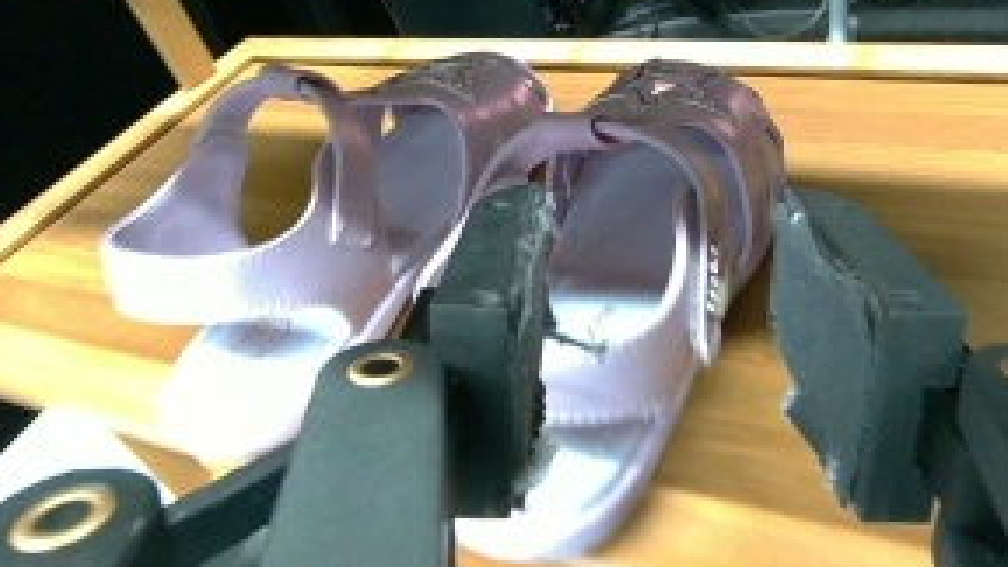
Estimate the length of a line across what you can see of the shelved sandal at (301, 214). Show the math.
Real size ≈ 13.1 cm
Opposite edges: (165, 381), (427, 63)
Apparent size = √((427 − 165)² + (381 − 63)²) = 412 px
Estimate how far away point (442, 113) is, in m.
0.258
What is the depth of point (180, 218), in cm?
21.9
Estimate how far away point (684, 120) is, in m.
0.216
